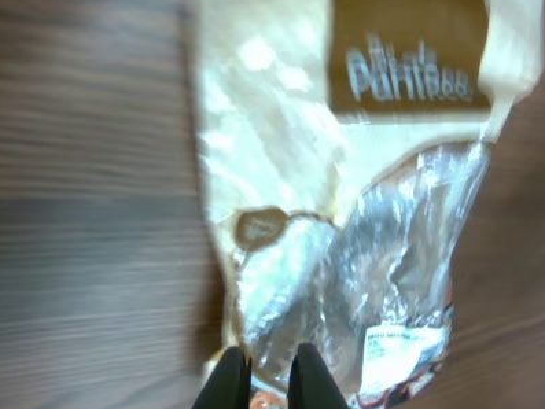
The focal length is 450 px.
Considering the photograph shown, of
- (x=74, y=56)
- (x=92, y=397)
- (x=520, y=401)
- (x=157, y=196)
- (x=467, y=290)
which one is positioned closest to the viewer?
(x=74, y=56)

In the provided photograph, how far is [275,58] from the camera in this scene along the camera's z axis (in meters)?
0.15

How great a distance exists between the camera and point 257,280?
0.601 ft

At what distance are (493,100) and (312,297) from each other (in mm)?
112

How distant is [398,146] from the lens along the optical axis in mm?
175

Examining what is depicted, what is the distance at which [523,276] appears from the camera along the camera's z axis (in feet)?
0.95

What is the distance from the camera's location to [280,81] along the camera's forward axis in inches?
6.12

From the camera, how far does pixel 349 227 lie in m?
0.18

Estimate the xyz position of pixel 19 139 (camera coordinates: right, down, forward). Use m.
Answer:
(-0.081, -0.021, 0.140)

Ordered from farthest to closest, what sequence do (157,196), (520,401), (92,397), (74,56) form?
(520,401) → (92,397) → (157,196) → (74,56)

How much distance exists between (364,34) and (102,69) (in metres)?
0.09

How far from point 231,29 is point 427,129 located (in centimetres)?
8.5

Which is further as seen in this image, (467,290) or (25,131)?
(467,290)

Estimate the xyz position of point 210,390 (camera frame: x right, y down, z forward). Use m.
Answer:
(-0.010, 0.029, 0.069)

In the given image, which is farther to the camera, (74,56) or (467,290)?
(467,290)

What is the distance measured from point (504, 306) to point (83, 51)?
0.944ft

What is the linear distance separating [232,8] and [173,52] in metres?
0.02

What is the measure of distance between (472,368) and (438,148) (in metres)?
0.20

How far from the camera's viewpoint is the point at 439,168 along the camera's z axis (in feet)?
0.62

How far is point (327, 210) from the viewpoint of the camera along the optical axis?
17.8 cm

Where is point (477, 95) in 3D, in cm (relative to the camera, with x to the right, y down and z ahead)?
(8.2, -4.4, 18.1)

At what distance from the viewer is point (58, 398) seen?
0.610 feet

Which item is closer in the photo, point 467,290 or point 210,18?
point 210,18
